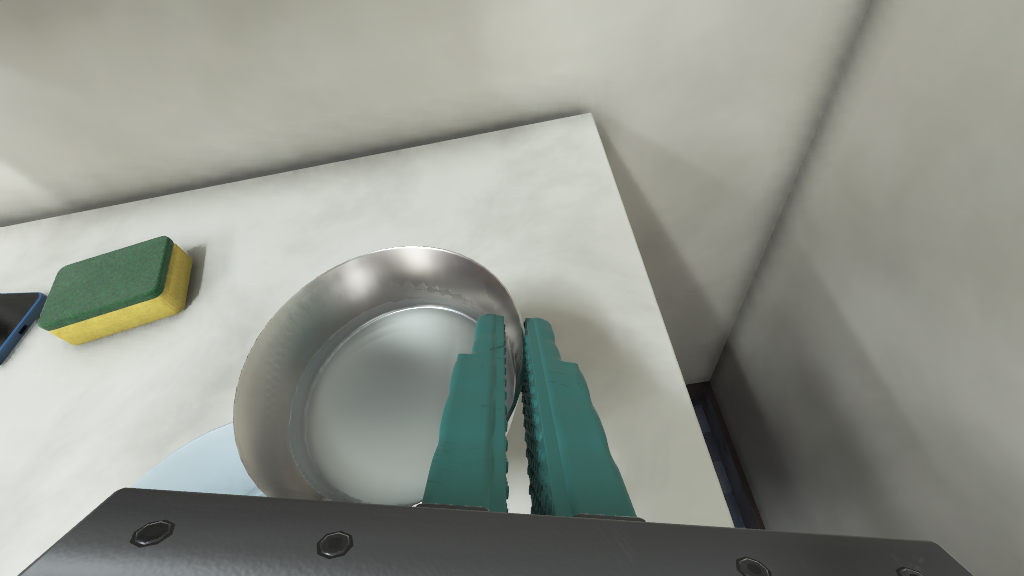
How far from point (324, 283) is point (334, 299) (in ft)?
0.034

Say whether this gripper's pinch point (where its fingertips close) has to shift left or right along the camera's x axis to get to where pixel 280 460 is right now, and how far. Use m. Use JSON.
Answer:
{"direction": "left", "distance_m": 0.093}

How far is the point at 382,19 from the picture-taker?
0.392 meters

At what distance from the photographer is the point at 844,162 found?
49.1 cm

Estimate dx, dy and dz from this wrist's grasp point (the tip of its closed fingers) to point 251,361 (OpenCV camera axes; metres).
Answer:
(-0.111, 0.008, -0.004)

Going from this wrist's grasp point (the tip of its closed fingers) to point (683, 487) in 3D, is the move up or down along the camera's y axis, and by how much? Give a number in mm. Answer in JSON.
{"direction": "down", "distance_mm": 85}

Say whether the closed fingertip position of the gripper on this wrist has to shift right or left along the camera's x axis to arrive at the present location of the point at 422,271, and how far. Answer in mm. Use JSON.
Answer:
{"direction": "left", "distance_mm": 44}

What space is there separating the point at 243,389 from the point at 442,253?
3.95 inches

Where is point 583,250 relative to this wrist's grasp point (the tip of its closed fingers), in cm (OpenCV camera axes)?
(5.5, -5.2, 16.0)

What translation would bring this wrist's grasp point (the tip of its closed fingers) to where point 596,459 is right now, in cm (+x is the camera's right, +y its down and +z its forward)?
(1.9, 1.5, -9.9)

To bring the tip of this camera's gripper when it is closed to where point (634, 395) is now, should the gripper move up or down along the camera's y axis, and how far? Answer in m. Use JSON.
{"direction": "down", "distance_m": 0.043}

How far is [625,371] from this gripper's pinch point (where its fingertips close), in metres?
0.125

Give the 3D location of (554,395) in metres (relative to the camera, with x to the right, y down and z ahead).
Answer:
(0.012, 0.030, 0.136)

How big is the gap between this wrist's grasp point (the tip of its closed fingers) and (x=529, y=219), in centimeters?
20.4

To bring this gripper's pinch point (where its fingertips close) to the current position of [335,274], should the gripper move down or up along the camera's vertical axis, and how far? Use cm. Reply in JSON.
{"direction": "up", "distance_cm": 3.0}

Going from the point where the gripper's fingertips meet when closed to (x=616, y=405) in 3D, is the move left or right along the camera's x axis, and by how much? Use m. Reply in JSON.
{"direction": "right", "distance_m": 0.064}

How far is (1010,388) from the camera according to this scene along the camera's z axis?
1.157ft

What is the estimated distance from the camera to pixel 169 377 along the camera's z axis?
356mm

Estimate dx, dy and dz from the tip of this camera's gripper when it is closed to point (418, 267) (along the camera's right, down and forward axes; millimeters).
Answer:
(-46, -33, 26)
